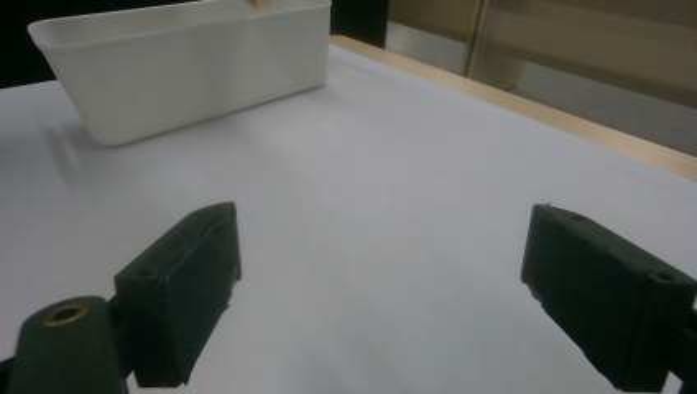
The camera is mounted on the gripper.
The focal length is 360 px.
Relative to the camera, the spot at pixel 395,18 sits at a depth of 1.959 m.
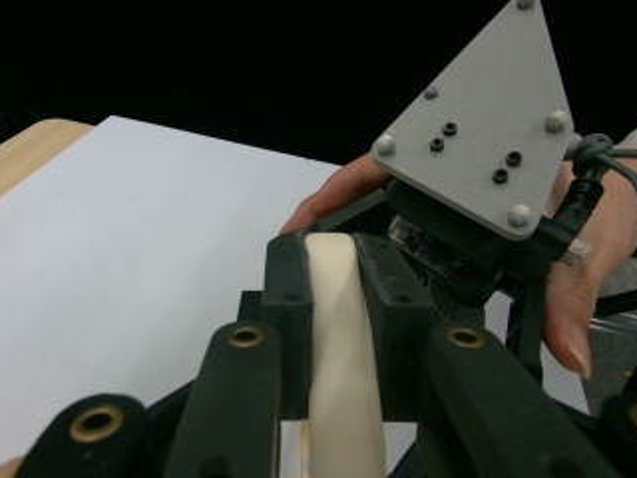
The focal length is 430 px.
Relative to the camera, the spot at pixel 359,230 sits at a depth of 0.198 m.
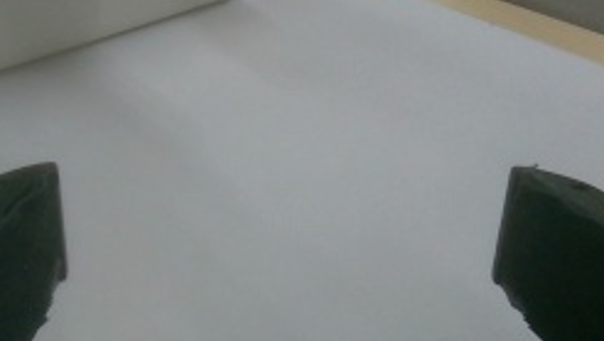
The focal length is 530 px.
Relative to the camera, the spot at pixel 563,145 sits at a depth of 0.315 m.
